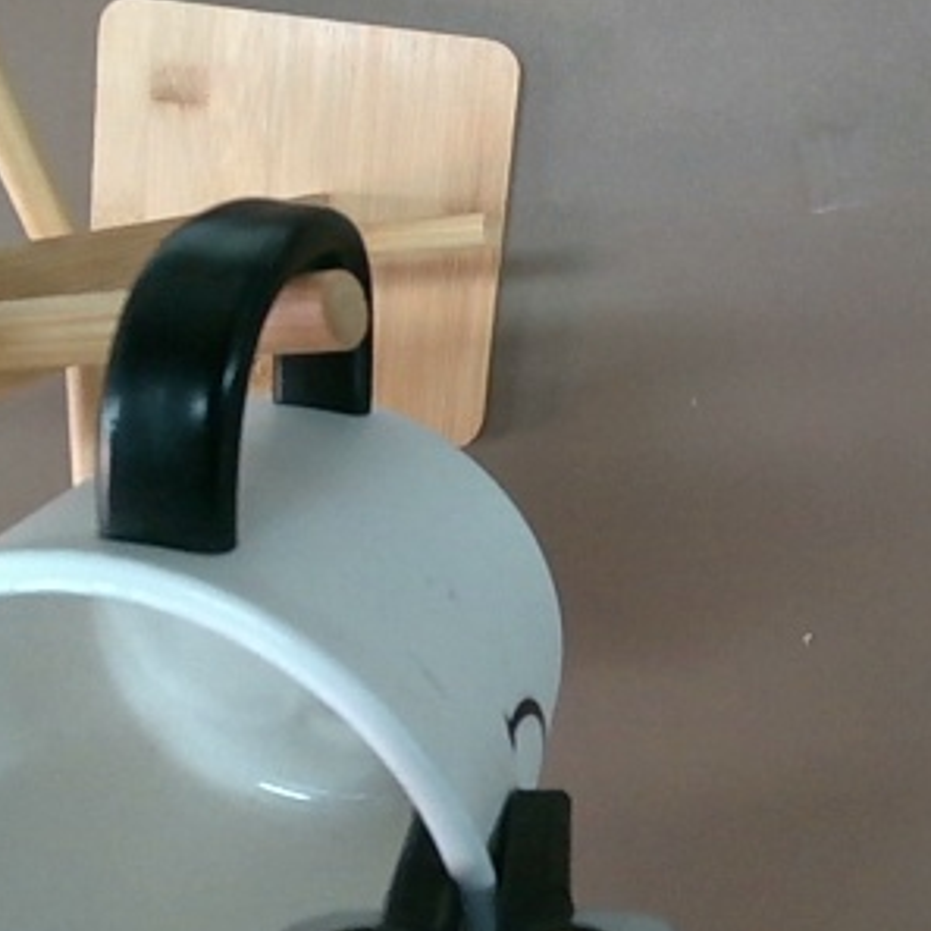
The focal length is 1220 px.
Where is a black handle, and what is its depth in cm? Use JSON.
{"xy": [217, 374], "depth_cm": 12.7}
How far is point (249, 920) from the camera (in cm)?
19.9
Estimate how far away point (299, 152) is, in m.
0.469
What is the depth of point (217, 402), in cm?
12.7
